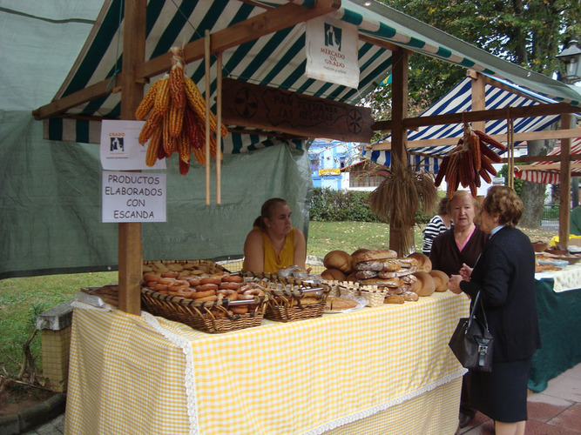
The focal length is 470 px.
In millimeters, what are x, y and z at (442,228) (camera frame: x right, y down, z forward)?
(1808, 130, 5609)

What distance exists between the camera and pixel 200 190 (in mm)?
5457

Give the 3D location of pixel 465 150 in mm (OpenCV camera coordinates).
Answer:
(1533, -583, 4117)

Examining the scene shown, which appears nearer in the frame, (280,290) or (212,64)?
(280,290)

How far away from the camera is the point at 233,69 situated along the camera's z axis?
4.46 meters

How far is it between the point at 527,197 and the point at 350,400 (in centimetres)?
1779

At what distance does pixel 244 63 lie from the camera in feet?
14.5

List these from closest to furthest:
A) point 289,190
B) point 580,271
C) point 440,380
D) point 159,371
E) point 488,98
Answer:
point 159,371, point 440,380, point 580,271, point 289,190, point 488,98

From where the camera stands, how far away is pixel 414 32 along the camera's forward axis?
307 cm

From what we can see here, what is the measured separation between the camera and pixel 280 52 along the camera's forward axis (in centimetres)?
436

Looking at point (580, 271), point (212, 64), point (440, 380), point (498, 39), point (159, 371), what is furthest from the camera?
point (498, 39)

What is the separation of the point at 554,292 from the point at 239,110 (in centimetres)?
358

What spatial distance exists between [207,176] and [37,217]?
289 centimetres

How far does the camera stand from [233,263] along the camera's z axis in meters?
6.87

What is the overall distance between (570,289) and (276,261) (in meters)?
3.11

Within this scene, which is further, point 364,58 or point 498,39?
point 498,39

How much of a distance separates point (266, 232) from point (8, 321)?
164 inches

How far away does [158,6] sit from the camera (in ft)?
10.8

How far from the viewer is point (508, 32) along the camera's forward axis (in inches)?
591

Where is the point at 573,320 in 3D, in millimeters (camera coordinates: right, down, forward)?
(3073, 1121, 5105)

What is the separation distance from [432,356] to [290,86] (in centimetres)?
312

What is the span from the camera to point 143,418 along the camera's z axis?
2.26m

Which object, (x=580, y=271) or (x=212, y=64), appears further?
(x=580, y=271)
